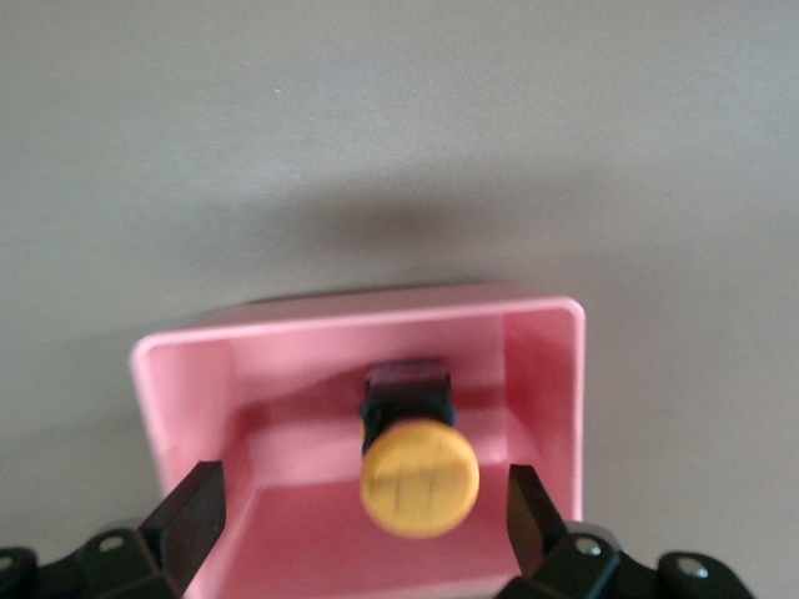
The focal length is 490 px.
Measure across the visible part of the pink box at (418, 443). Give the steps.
True size ≈ 14.7 cm
Endpoints: (156, 463), (581, 431)
Apparent size = √((581 - 156)² + (463 - 431)²) = 426 px
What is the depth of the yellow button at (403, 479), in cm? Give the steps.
True size ≈ 3.8 cm
Endpoints: (361, 479), (478, 479)
Apparent size = 478 - 361 = 117 px
Depth = focal length × true size / apparent size = 490 × 3.8 / 117 = 15.9 cm
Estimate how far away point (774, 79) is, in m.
0.219
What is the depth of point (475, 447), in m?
0.246
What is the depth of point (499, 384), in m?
0.239
